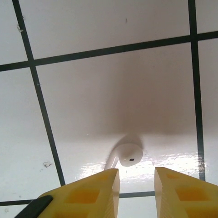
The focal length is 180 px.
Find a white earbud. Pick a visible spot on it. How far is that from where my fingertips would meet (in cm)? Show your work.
Where the fingertips would meet: at (136, 177), depth ≈ 9.3 cm
White earbud: at (127, 154), depth ≈ 12.1 cm
Ahead = object depth - fingertip depth = 12.1 - 9.3 = 2.8 cm
Right of the fingertips ≈ -0.6 cm
Down from the fingertips ≈ -0.5 cm
Straight-line distance = sqrt(ahead^2 + right^2 + down^2) = sqrt(2.8^2 + (-0.6)^2 + (-0.5)^2) = 2.9 cm
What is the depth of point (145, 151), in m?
0.121
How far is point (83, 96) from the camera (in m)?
0.115
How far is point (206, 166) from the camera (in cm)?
12.0
